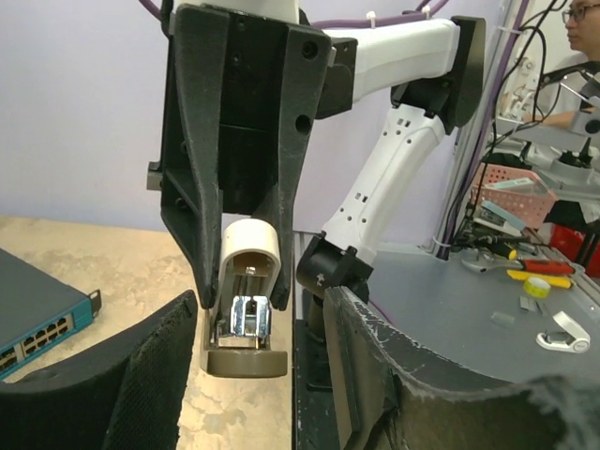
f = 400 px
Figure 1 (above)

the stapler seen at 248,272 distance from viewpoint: 6 inches
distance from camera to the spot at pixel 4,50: 26 inches
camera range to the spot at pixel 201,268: 6 inches
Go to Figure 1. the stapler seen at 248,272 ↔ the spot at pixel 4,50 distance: 30 inches
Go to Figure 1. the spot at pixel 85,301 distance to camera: 20 inches
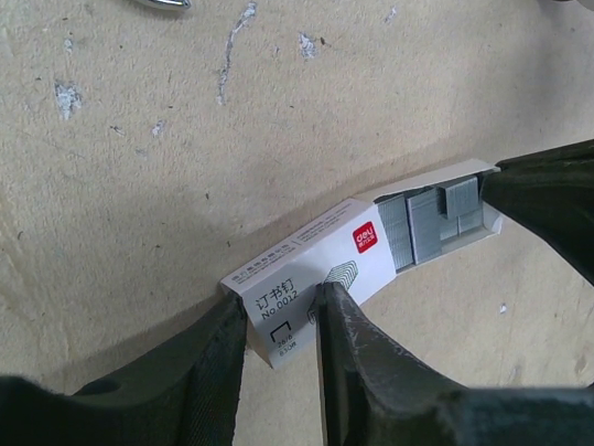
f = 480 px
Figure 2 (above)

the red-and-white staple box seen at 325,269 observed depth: 6 inches
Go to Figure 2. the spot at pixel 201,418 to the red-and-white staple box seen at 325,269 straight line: 3 inches
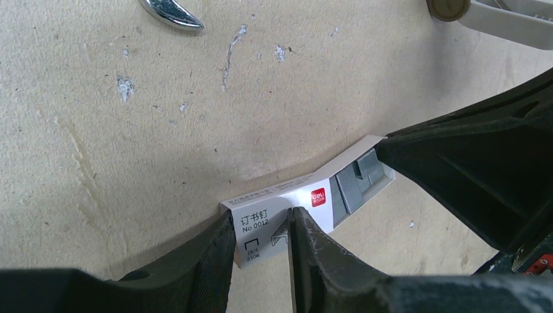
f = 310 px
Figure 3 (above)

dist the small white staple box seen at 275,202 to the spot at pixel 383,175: 3 inches
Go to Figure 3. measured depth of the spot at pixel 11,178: 4 inches
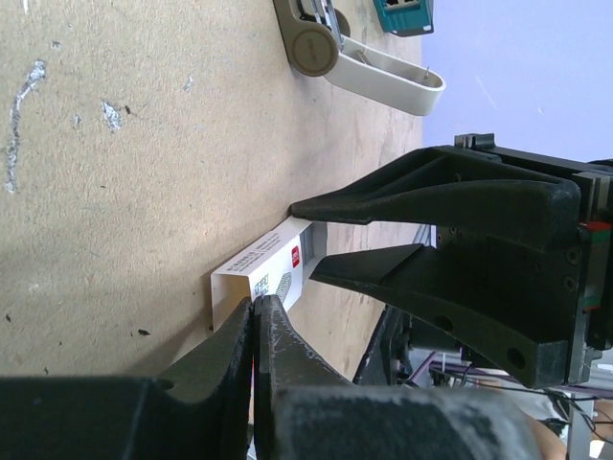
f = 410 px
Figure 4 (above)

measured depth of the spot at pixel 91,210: 4 inches
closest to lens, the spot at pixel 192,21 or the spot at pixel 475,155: the spot at pixel 192,21
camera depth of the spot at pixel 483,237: 7 inches
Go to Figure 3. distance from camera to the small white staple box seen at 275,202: 6 inches
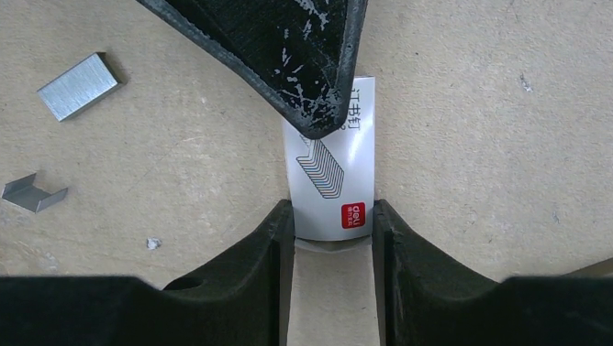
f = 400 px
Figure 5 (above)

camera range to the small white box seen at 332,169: 5 inches
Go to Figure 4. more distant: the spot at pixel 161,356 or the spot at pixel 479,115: the spot at pixel 479,115
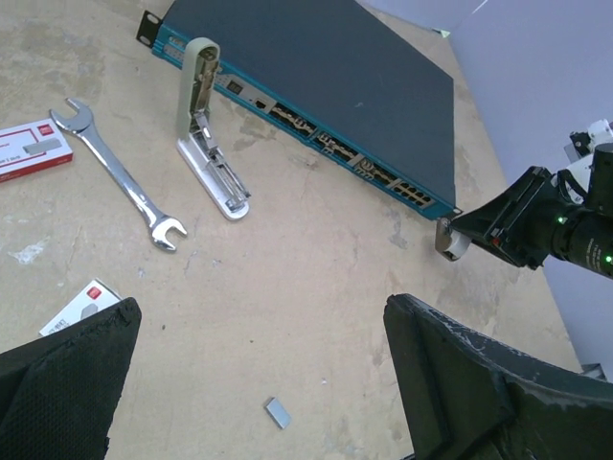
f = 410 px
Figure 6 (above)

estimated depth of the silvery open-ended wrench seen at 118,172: 15 inches
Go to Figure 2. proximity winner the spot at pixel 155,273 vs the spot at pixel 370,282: the spot at pixel 155,273
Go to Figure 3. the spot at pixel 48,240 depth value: 4 inches
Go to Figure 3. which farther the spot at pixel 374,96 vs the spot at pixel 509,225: the spot at pixel 374,96
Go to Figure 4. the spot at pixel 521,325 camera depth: 6 inches
